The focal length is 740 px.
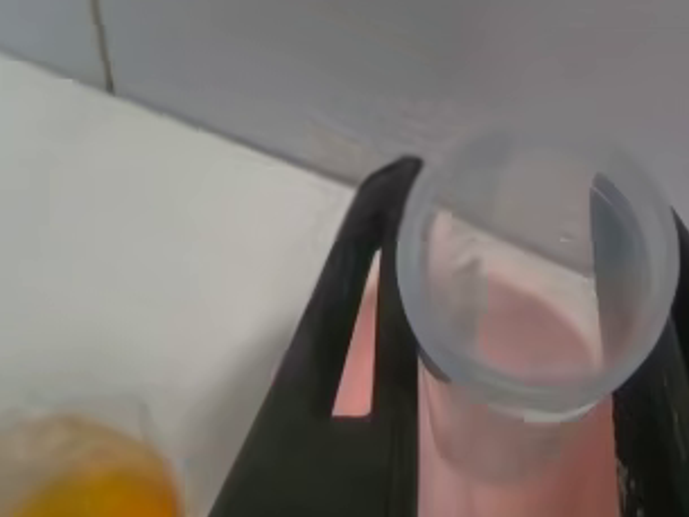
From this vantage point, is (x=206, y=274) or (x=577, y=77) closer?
(x=577, y=77)

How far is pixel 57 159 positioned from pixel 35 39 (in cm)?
6.3

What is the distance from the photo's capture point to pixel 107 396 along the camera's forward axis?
345mm

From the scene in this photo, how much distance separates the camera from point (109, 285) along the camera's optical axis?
36.6cm

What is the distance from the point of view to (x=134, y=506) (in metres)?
0.325

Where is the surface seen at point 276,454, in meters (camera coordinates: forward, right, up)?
(0.079, -0.007, -0.020)

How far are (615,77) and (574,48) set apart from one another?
0.021 metres

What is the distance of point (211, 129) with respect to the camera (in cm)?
41.0

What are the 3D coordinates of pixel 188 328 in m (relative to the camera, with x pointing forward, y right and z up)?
(0.363, -0.072, -0.033)

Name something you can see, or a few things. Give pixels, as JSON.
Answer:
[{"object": "clear test tube", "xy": [536, 292]}]

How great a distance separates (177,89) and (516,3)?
0.635ft

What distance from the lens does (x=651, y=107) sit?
281 millimetres

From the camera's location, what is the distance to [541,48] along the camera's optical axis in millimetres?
276

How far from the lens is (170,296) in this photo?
368 millimetres

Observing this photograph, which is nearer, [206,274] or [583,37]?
[583,37]

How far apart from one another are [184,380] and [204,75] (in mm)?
147

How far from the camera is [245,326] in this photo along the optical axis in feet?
1.205
